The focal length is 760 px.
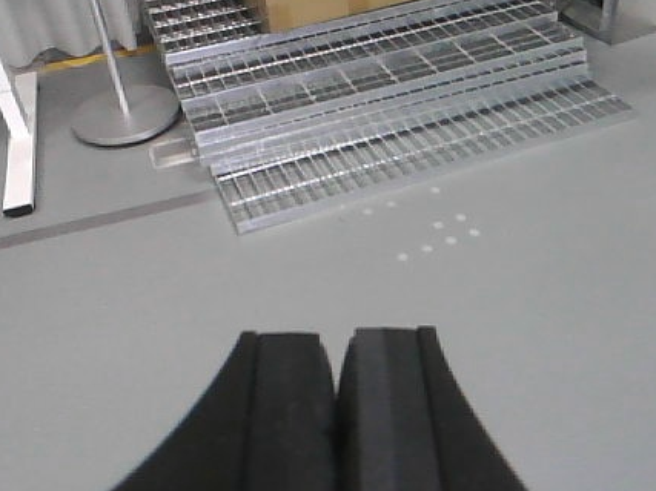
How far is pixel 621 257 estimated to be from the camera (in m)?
1.396

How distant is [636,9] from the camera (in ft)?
6.503

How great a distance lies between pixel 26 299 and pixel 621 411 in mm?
1049

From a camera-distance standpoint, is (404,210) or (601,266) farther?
(404,210)

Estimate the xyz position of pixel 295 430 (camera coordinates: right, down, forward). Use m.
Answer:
(-0.005, 0.027, 0.113)

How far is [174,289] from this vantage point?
4.680 feet

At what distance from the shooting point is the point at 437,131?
1.739m

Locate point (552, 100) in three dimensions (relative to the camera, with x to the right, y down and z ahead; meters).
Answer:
(0.539, -0.349, 1.797)

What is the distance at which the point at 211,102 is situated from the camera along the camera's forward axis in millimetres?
1659

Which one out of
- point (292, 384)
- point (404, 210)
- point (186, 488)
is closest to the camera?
point (186, 488)

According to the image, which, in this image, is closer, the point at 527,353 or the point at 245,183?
the point at 527,353

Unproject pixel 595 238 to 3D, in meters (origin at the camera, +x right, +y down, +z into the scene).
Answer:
(0.508, -0.014, 1.439)

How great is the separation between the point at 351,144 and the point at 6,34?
3.523 ft

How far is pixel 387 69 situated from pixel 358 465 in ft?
5.562

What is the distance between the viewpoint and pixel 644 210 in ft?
4.880

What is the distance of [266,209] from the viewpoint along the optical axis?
1.570 m

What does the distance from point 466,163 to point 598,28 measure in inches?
28.24

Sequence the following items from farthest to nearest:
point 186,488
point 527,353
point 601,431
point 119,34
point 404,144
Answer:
point 119,34 > point 404,144 > point 527,353 > point 601,431 > point 186,488

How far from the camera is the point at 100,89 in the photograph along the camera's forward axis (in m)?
2.054

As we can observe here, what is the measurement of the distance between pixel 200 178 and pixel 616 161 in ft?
2.984

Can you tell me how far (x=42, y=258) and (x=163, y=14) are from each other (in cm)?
76.5

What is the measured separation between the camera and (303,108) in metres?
1.620

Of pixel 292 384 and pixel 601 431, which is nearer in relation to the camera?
pixel 292 384
